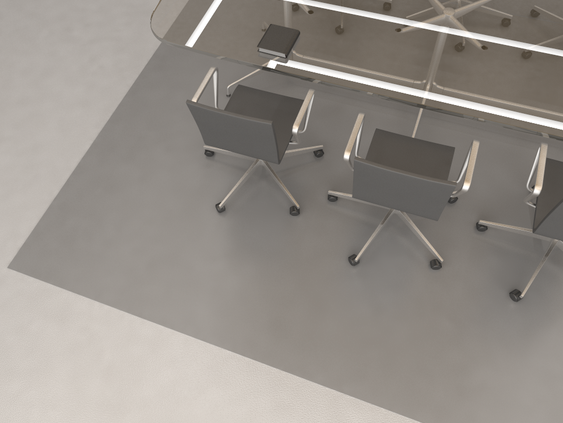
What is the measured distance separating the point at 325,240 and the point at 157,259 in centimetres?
93

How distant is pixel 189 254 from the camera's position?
2.85 m

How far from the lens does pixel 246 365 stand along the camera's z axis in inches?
99.7

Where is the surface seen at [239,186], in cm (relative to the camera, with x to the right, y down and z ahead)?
(-24, -14, 297)

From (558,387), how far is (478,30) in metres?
1.76

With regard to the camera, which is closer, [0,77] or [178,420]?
[178,420]

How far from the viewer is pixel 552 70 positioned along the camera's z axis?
2.45 metres

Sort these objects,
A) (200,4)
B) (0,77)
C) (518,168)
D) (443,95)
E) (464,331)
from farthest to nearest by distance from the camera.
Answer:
(0,77), (518,168), (200,4), (464,331), (443,95)

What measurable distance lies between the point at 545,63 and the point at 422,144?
67cm

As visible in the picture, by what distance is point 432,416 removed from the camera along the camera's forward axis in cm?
238

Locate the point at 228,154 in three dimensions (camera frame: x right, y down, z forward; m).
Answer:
(-0.32, -0.34, 3.09)

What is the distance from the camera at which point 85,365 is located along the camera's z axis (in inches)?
101

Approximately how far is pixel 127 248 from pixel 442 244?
5.69 ft

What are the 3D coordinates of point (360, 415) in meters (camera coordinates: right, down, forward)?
(0.36, 0.94, 2.40)

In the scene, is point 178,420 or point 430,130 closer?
point 178,420

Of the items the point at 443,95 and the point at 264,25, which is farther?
the point at 264,25

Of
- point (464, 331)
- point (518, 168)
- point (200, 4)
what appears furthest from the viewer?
point (518, 168)

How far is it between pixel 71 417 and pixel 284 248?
133 centimetres

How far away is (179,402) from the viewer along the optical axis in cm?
246

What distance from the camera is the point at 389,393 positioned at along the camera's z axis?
2435mm

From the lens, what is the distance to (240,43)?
2639 mm

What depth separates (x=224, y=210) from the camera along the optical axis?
9.71ft

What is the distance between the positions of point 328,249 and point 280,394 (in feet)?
2.62
